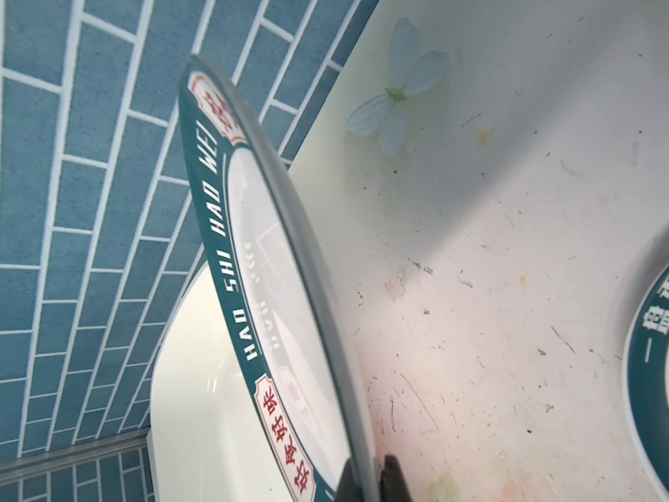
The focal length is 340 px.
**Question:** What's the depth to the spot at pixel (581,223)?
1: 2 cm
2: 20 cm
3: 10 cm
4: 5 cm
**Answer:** 2

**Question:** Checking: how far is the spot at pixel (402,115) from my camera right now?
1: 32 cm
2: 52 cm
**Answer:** 1

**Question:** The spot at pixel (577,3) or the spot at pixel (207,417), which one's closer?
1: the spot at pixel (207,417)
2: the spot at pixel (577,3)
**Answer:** 2

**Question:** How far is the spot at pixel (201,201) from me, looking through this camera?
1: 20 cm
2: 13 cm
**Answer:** 1

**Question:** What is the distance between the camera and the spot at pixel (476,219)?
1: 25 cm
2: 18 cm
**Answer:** 1

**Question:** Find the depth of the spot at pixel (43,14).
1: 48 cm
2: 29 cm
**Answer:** 2

